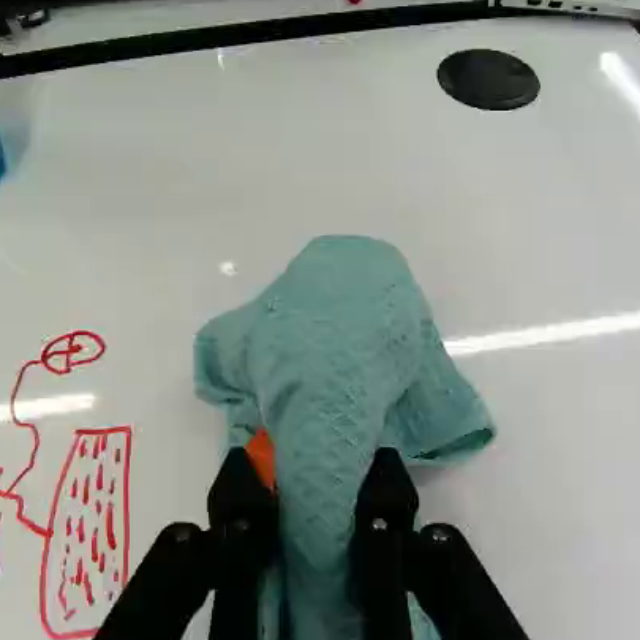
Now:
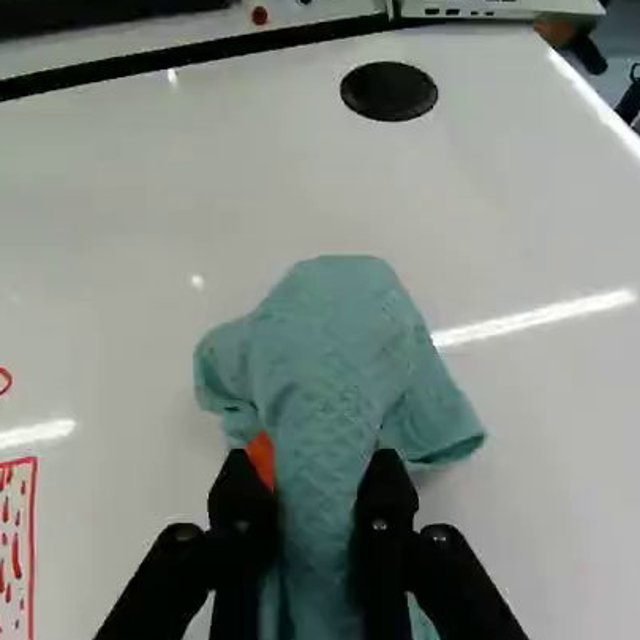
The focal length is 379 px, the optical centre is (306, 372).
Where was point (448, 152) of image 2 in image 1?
[552, 146]
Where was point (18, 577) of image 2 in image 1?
[112, 547]
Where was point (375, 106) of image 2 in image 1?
[472, 94]
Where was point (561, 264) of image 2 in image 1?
out of view
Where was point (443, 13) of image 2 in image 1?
[545, 5]
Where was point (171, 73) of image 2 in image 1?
[266, 47]
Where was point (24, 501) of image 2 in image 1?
[119, 470]
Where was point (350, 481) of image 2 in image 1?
moved
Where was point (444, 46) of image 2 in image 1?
[546, 38]
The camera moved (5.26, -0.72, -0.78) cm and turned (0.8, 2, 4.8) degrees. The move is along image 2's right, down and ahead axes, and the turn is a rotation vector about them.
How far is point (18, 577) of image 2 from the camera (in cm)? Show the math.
In image 1: (112, 547)
Lens distortion: small
Corrected for the turn = (112, 547) rotated by (-0.8, -2, -4.8) degrees = (110, 573)
Parallax in x = 110 − 18 = 92 px
Pixels from centre = 110 − 306 = -196 px
Depth = (focal length × move right − pixels from centre × move ahead) / parallax = (379 × 5.26 − (-196) × (-0.78)) / 92 = (1993.54 − 152.88) / 92 = 1840.66 / 92 = 20.0 cm
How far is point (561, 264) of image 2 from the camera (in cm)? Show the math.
In image 1: out of view, so can't triangulate
Estimated depth ≈ 27.1 cm
